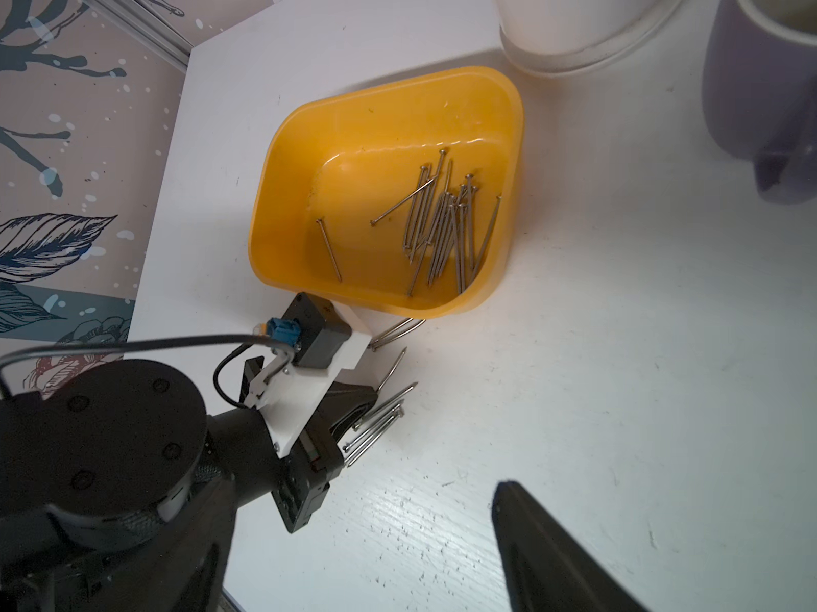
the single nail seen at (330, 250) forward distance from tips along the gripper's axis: 284 millimetres
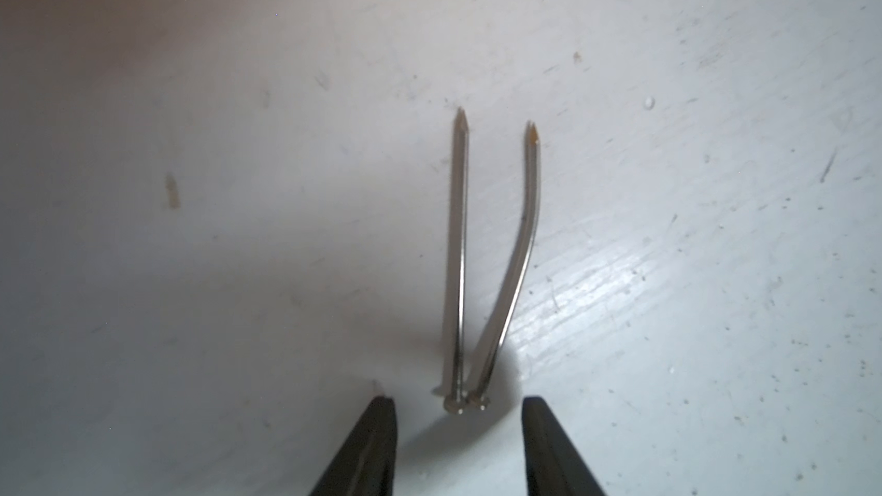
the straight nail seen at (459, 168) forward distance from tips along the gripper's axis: 26 millimetres
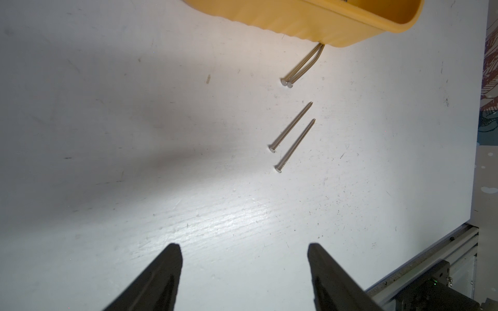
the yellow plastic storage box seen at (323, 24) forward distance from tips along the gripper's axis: 118 millimetres
